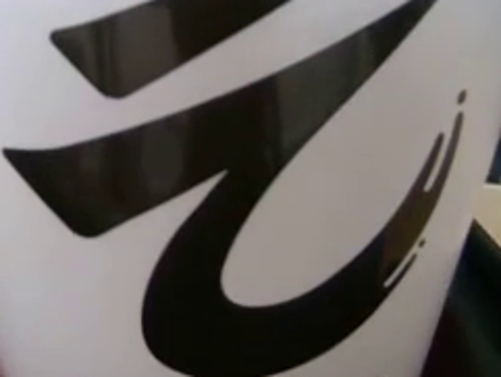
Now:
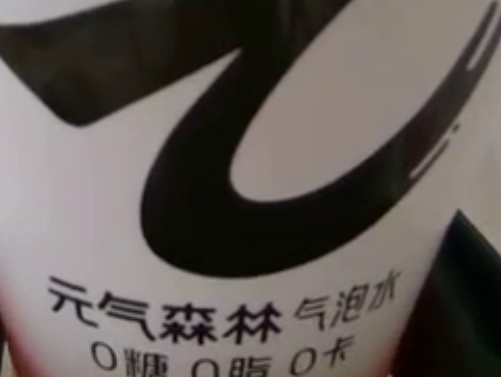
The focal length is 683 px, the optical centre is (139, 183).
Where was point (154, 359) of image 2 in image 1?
moved
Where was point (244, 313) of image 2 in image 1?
moved
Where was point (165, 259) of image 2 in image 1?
moved
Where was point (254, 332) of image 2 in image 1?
moved
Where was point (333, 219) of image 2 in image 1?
on the gripper
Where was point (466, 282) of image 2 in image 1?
on the gripper
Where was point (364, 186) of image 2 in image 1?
on the gripper
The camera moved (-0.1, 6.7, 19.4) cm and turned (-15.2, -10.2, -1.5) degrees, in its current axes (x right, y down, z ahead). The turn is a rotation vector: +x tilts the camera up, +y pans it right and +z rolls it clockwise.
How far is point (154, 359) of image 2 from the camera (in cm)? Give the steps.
In image 1: it moved, so can't triangulate
Estimated depth ≈ 7.2 cm
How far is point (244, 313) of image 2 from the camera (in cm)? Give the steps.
In image 1: it moved, so can't triangulate
Estimated depth ≈ 6.7 cm
